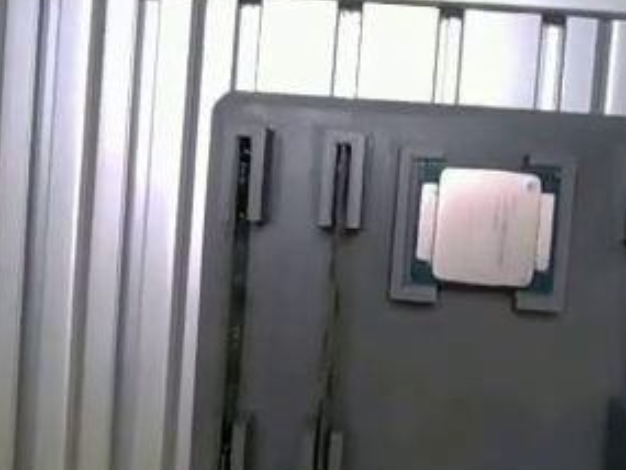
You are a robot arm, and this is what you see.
The spot at pixel (587, 203) is at a depth of 32.8 centimeters.
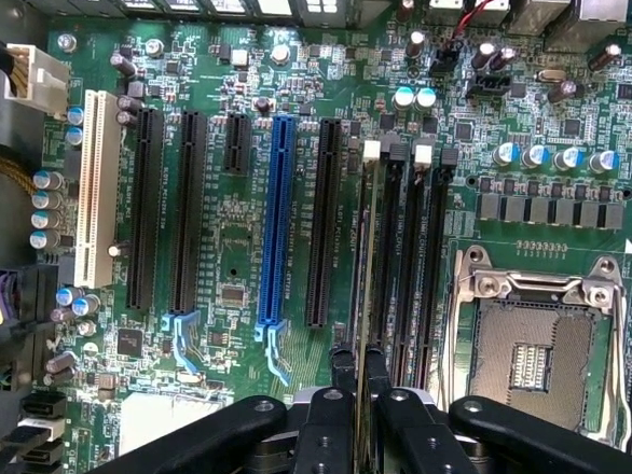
The spot at pixel (308, 55) is at a depth of 19.0 centimeters.
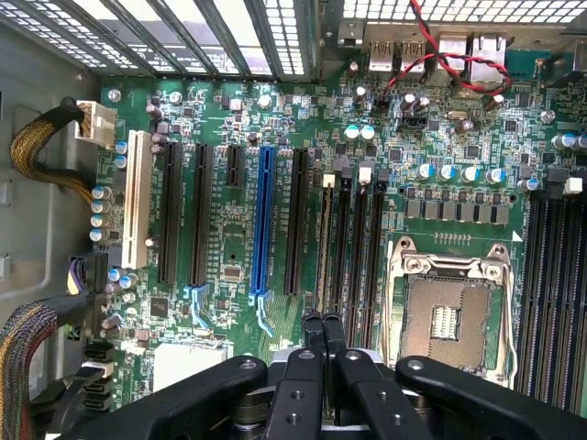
The spot at pixel (93, 335) is at a depth of 24.0 centimeters.
